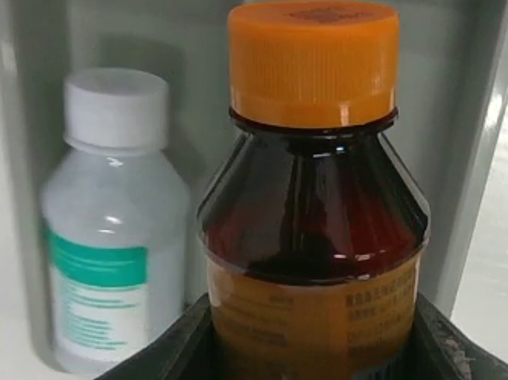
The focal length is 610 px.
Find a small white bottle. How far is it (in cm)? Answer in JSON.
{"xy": [116, 200], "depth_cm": 17.8}
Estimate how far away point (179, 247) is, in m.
0.196
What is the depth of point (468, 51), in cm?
18.7
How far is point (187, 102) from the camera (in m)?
0.203
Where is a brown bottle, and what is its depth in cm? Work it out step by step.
Position in the image: (315, 217)
Opposite edges: (209, 254), (419, 254)
Apparent size = 419 - 209 = 210 px
Real size: about 3.6 cm
Depth = focal length * real size / apparent size = 610 * 3.6 / 210 = 10.5 cm
